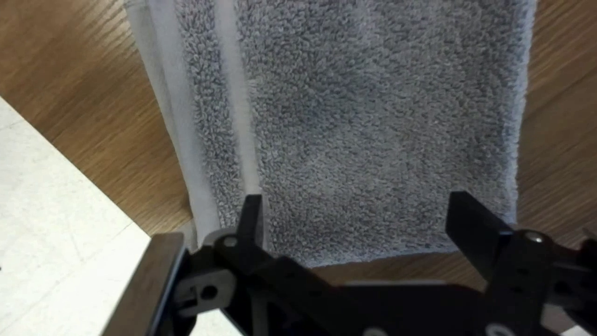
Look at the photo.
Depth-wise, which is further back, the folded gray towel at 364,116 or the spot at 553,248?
The folded gray towel at 364,116
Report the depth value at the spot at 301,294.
Around 8.3 centimetres
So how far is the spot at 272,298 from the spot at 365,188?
Around 10.2 centimetres
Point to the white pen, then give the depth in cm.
White pen not found
